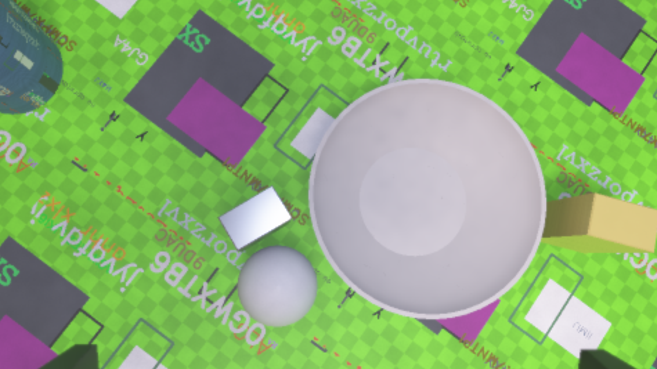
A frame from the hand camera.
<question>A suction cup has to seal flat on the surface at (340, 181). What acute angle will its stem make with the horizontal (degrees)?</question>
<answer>50</answer>
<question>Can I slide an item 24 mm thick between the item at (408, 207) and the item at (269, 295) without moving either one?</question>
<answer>no</answer>
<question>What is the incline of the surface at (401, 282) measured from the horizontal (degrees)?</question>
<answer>41</answer>
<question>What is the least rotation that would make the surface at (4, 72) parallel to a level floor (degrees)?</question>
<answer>90</answer>
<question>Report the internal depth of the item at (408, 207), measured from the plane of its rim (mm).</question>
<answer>36</answer>
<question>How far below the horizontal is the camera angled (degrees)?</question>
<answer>79</answer>
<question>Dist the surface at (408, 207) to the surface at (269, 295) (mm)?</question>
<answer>123</answer>
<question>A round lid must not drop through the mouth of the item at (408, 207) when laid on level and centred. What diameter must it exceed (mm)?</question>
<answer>151</answer>
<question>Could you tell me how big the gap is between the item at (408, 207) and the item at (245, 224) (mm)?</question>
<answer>13</answer>
